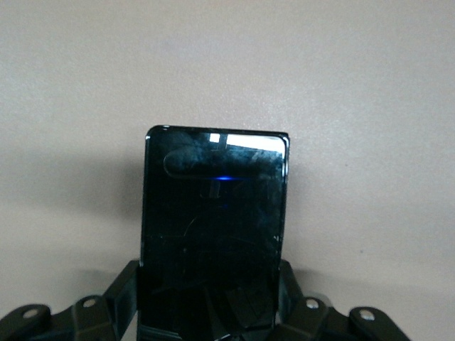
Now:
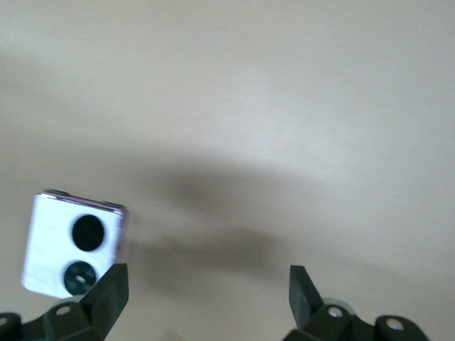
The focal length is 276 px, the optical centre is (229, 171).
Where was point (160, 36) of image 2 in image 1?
out of view
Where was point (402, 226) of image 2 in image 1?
out of view
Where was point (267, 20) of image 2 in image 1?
out of view
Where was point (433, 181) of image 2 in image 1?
out of view
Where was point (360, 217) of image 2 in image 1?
out of view
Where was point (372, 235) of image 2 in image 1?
out of view
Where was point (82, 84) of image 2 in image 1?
out of view
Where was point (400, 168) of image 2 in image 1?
out of view
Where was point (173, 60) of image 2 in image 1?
out of view
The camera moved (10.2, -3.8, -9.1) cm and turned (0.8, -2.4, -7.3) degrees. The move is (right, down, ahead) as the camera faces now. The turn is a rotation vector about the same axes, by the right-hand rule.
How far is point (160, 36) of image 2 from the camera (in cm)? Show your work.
Same point in image 1: out of view, so can't triangulate
Estimated depth ≈ 23.2 cm
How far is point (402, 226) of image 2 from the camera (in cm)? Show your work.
Same point in image 1: out of view, so can't triangulate
Estimated depth ≈ 22.4 cm
